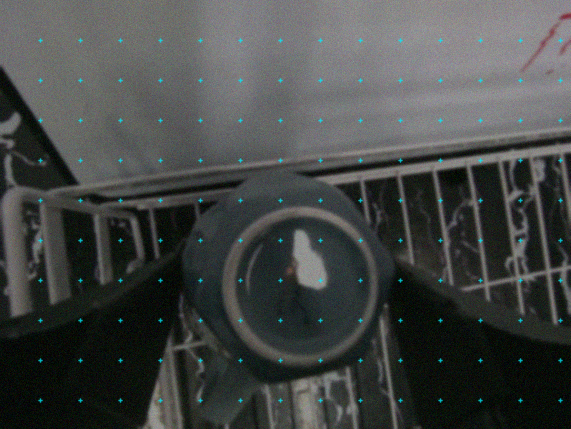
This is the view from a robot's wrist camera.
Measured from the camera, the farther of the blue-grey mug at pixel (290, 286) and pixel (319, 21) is pixel (319, 21).
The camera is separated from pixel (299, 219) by 3.9 inches.
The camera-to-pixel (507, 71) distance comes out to 8.2 inches.
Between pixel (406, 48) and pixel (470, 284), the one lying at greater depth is pixel (470, 284).
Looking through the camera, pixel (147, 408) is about 4.4 inches away.
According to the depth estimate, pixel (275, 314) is 3.8 inches from the camera.
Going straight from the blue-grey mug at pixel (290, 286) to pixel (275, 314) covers 0.4 inches.
